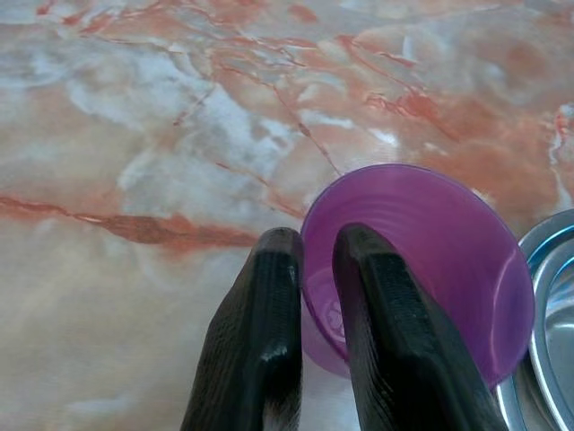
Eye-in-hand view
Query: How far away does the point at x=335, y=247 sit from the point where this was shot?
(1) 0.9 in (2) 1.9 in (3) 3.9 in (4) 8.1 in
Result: (3)
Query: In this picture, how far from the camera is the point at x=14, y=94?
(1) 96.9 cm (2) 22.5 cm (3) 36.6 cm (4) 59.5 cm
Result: (2)
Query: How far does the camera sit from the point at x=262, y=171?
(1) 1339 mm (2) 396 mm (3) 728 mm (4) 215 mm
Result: (4)
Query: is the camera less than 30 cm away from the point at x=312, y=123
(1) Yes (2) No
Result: (1)
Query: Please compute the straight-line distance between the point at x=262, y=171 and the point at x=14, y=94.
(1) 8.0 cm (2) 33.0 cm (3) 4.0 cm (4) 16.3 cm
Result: (4)
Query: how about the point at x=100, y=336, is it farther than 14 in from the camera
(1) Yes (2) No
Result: (2)
